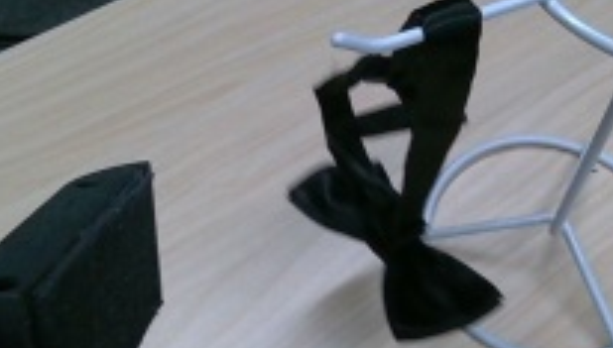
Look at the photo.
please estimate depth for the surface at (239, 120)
The depth is 409 millimetres.
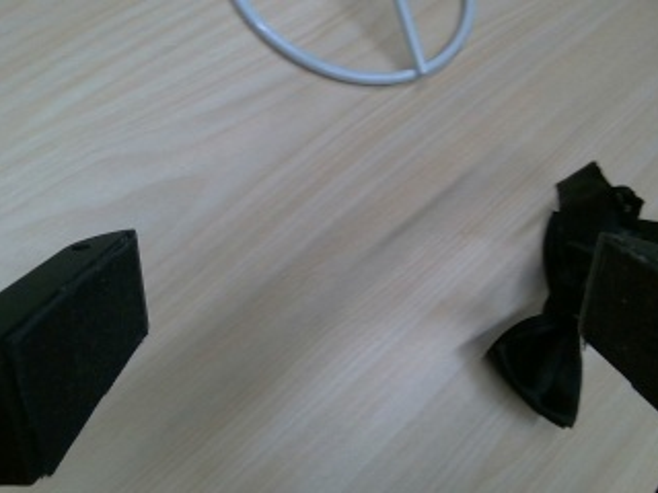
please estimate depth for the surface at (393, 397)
The depth is 185 millimetres.
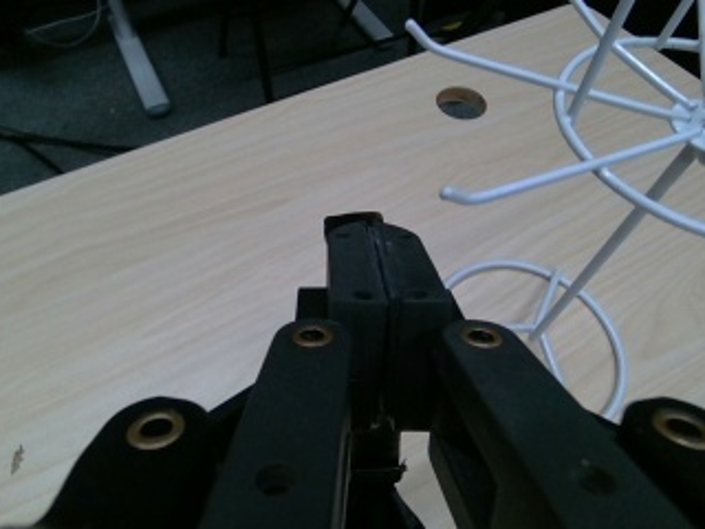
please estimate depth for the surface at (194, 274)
The depth is 358 millimetres.
